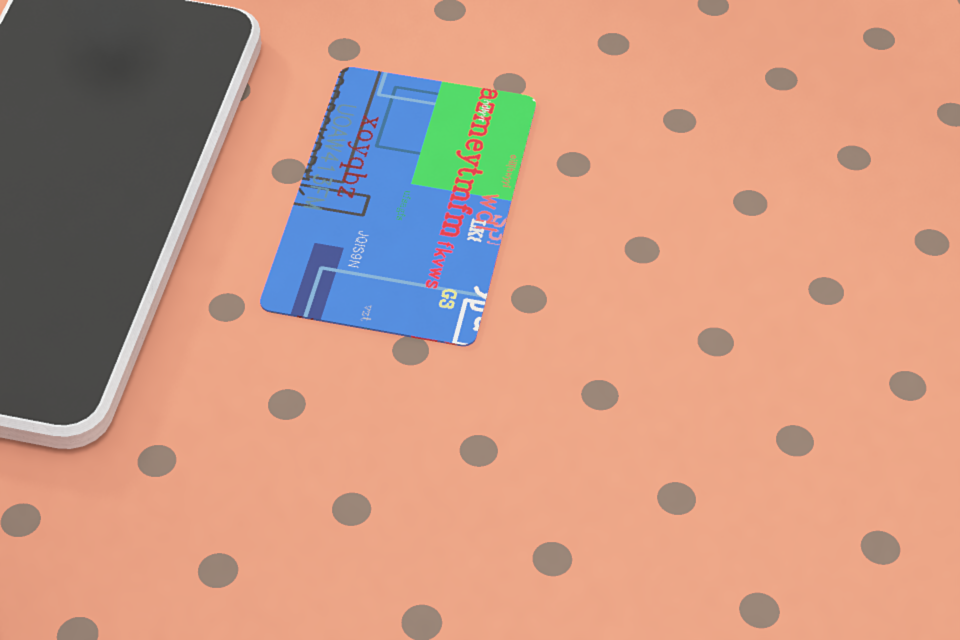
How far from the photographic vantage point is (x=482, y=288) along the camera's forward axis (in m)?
0.47

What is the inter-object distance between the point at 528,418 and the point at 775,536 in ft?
0.21

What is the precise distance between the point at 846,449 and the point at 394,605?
11.3 cm

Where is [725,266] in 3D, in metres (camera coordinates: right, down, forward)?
(0.062, -0.013, 0.482)

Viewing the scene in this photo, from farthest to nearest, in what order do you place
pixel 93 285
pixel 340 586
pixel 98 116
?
pixel 98 116
pixel 93 285
pixel 340 586

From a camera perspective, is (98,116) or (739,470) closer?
(739,470)

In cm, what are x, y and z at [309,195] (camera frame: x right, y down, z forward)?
(-4.4, -3.2, 49.2)

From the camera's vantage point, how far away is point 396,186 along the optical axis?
495 mm

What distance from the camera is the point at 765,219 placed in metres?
0.49

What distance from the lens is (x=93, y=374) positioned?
447 millimetres

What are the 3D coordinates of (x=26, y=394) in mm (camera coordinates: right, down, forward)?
(-104, 17, 443)

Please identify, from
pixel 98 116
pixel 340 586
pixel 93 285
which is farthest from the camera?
pixel 98 116

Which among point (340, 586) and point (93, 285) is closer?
point (340, 586)

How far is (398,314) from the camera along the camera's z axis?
18.48 inches

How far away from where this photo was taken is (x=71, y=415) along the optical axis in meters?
0.44

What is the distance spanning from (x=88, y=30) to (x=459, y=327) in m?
0.14

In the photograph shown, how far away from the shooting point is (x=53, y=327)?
17.91 inches

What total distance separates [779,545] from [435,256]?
4.47 inches

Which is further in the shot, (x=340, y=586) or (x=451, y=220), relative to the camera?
(x=451, y=220)

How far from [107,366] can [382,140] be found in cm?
10.1

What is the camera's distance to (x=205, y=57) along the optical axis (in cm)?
51.2

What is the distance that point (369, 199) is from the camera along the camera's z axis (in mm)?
492
